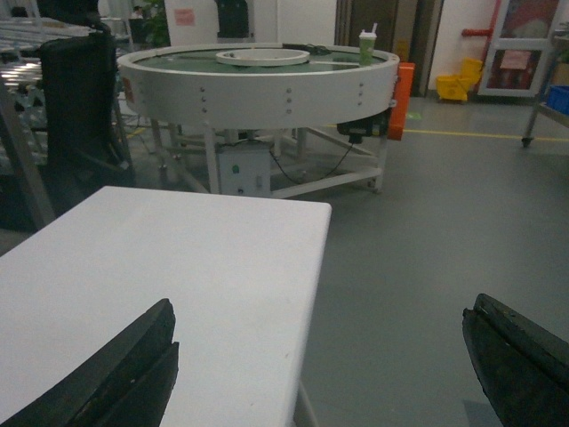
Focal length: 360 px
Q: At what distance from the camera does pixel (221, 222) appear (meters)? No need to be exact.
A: 0.65 m
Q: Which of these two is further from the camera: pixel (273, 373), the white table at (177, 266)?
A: The white table at (177, 266)
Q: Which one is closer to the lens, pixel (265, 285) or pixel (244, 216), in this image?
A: Pixel (265, 285)
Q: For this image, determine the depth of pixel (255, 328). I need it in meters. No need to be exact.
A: 0.43 m
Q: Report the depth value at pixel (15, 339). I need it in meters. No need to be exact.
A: 0.42 m
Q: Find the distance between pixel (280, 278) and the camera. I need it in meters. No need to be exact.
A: 0.52 m
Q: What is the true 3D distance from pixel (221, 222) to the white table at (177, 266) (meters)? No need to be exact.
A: 0.13 m
